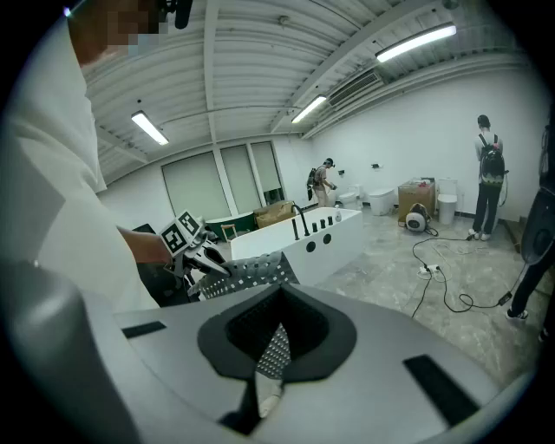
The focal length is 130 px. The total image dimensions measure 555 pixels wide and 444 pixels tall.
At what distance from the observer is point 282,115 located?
272.0 centimetres

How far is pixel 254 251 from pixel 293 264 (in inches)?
14.55

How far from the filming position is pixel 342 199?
10.259ft

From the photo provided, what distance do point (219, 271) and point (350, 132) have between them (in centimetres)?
422.8

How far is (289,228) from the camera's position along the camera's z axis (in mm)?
1503

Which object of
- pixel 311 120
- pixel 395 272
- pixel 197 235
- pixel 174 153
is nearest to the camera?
pixel 197 235

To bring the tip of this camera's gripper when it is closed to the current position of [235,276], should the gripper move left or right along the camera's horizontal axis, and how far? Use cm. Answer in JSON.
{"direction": "left", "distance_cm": 9.8}

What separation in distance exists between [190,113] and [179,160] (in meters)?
1.733

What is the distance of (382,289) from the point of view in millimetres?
940

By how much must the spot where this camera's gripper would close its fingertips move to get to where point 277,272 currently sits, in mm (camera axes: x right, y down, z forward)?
(3, 62, 175)

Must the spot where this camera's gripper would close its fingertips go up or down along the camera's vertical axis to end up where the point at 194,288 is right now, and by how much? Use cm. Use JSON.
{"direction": "down", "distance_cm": 15.5}

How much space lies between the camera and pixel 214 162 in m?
3.437

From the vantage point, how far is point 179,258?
0.825 ft

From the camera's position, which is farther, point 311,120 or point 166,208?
point 311,120

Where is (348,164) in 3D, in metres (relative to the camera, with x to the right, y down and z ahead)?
(2.039, -1.677, 3.431)

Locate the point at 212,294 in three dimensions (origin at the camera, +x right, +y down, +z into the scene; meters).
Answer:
(-0.187, 0.205, 0.317)

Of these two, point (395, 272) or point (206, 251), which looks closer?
point (206, 251)

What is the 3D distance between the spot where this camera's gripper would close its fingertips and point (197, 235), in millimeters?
271

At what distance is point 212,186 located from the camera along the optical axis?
11.584 ft

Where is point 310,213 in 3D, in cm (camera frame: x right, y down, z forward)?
(48.0, -11.2, 193.4)

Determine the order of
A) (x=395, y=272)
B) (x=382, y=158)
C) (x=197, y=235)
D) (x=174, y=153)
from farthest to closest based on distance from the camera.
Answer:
(x=174, y=153) > (x=382, y=158) > (x=395, y=272) > (x=197, y=235)

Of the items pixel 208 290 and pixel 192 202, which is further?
pixel 192 202

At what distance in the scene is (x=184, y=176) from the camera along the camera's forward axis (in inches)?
125.26

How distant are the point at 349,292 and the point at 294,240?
2.390ft

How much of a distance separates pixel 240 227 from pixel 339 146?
371.8 centimetres

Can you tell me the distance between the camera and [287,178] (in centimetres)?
432.3

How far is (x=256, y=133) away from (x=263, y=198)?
2023 millimetres
